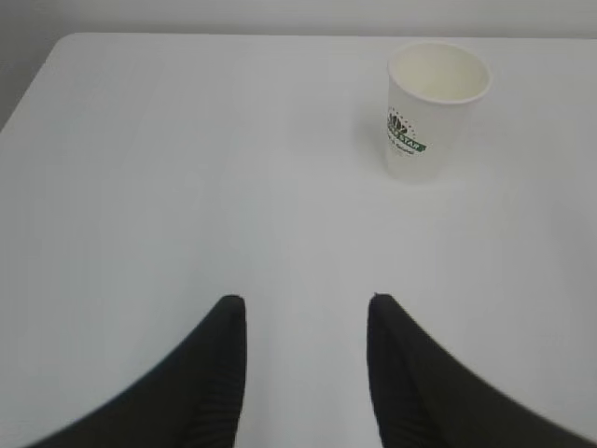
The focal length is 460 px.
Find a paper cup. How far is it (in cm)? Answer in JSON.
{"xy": [438, 79], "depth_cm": 43.9}
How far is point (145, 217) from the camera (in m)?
0.437
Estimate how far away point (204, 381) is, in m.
0.081
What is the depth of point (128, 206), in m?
0.445
